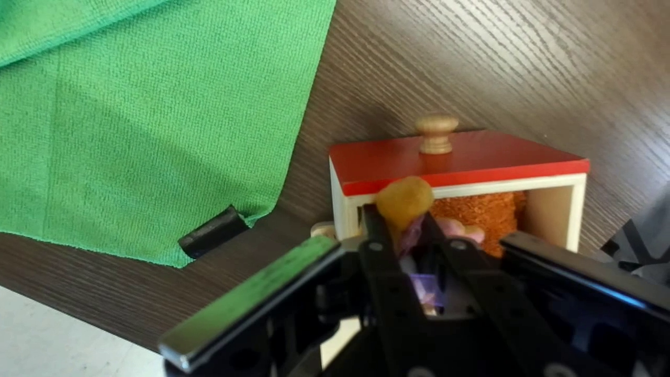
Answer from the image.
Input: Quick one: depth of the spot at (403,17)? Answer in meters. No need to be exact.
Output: 0.24 meters
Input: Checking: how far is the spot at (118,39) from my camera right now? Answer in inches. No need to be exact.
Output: 9 inches
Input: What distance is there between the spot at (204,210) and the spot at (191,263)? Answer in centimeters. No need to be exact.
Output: 5 centimeters
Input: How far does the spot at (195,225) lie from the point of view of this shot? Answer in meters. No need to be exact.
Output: 0.27 meters
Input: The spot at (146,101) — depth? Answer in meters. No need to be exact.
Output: 0.24 meters
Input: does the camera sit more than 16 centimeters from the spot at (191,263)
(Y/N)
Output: Y
